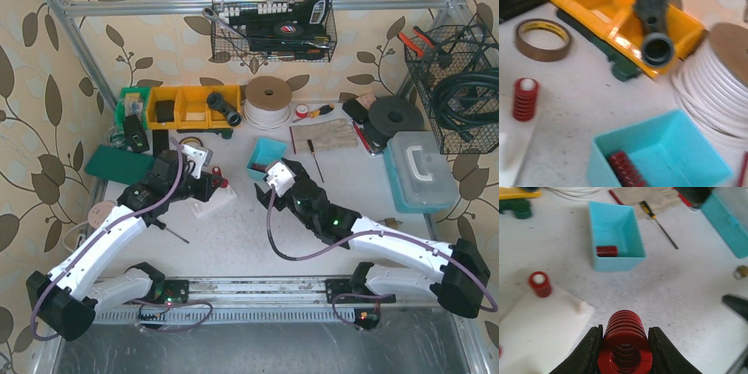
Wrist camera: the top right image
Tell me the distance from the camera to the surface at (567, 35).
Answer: Approximately 0.499 meters.
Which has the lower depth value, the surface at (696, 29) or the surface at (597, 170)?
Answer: The surface at (597, 170).
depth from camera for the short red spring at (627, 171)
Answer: Approximately 0.339 meters.
